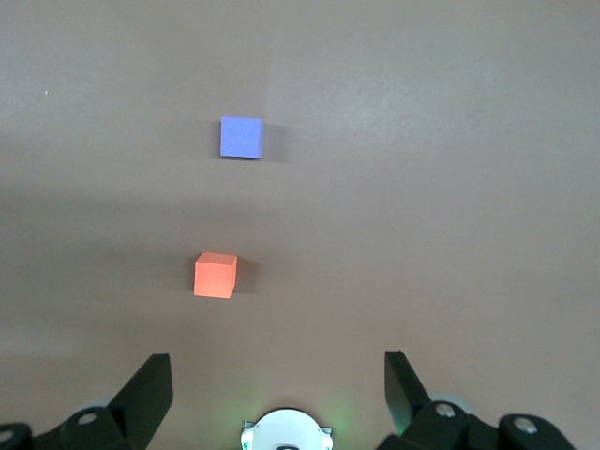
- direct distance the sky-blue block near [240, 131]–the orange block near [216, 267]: 22.8 centimeters.
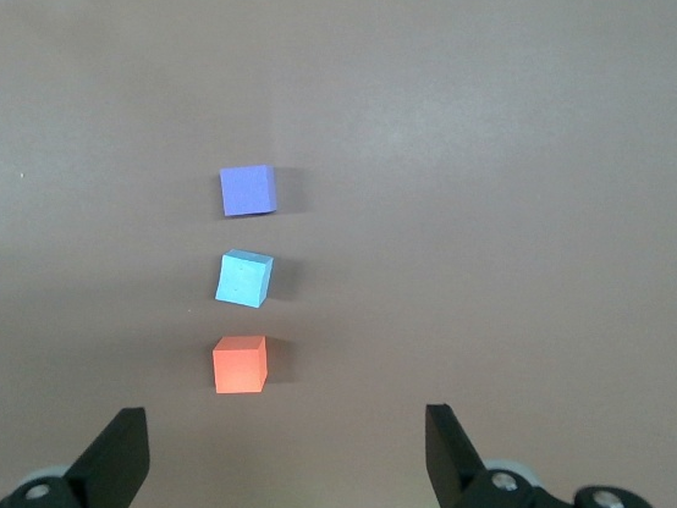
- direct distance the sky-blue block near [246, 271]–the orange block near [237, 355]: 11.6 centimeters.
